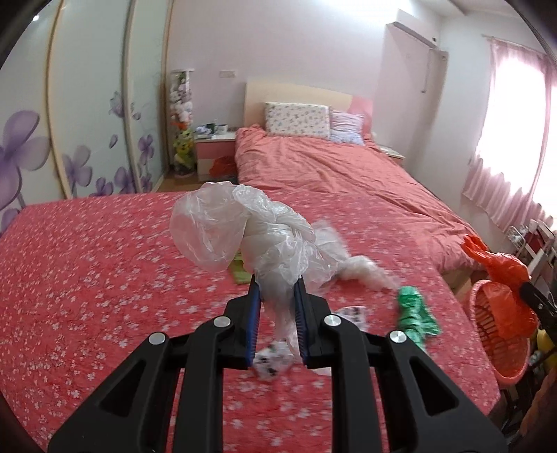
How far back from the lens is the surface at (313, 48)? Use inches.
Depth: 67.0 in.
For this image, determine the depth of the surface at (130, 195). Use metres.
I'd say 0.434 m.
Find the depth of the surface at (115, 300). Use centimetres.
It's 21.9 cm away.
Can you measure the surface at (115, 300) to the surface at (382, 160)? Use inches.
Best guess: 83.8 in.
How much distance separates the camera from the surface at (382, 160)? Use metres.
That's 1.802 m.
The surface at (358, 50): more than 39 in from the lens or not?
yes
